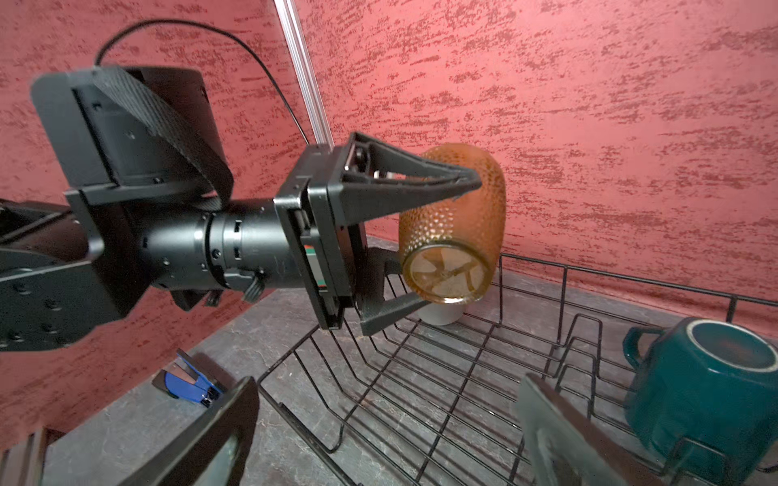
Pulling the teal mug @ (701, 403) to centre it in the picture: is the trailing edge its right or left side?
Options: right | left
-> right
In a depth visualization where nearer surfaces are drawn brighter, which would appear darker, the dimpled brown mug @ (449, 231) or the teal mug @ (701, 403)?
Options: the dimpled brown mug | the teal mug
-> the teal mug
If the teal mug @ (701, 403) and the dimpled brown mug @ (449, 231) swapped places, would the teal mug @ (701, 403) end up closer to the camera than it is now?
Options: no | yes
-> yes
